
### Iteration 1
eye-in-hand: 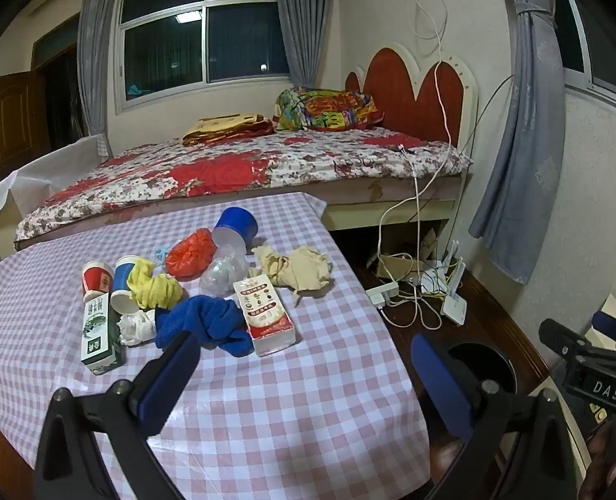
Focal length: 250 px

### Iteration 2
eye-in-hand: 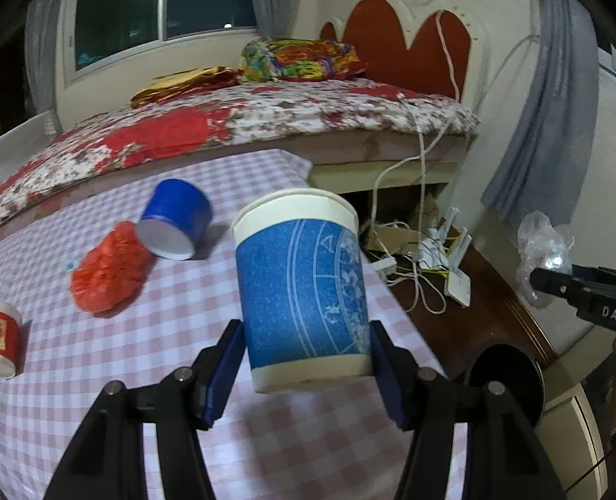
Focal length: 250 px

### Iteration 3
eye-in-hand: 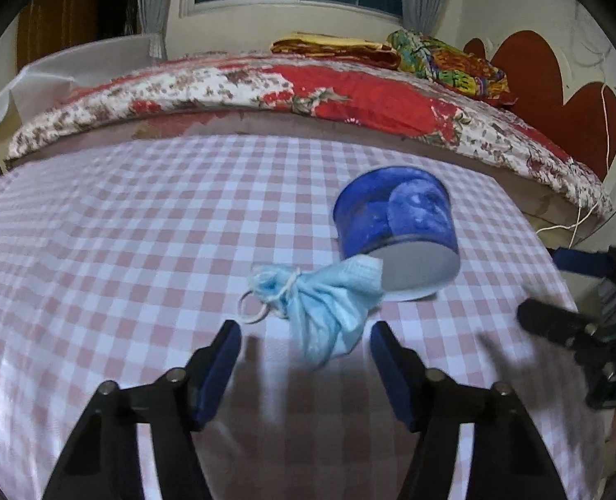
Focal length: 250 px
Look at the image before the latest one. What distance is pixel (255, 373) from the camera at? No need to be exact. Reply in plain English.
Its depth is about 91 mm.

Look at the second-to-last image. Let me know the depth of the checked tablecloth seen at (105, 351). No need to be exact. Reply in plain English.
166 mm from the camera.

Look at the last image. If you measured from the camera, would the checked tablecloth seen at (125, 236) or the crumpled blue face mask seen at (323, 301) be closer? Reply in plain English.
The crumpled blue face mask, by the look of it.

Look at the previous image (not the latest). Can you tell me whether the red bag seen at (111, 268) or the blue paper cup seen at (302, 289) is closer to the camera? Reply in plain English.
Looks like the blue paper cup.

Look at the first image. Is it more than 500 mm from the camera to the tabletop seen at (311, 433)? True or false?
False

